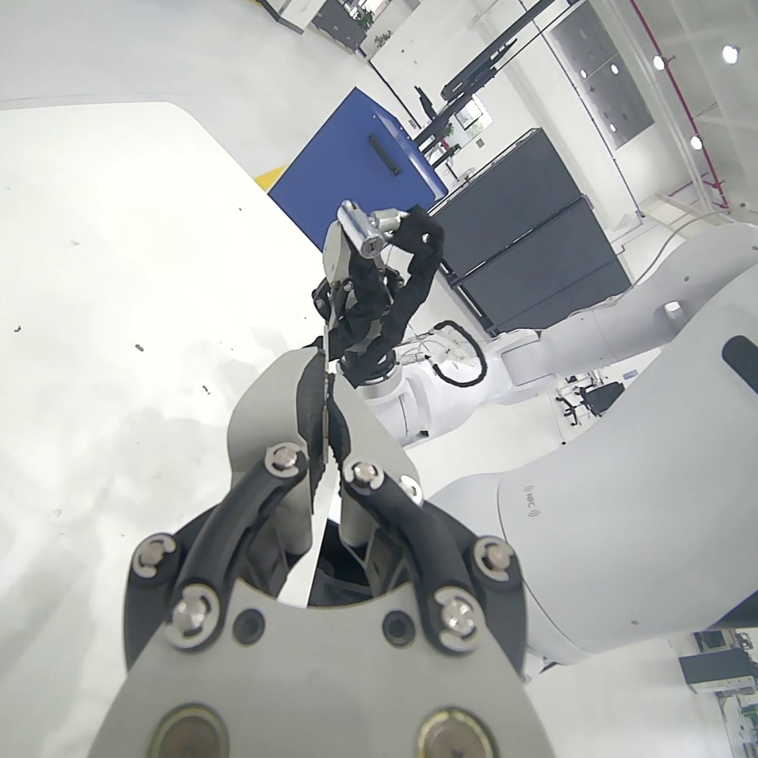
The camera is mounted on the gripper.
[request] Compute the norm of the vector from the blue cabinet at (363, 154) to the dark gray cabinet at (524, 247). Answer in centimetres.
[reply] 318.6
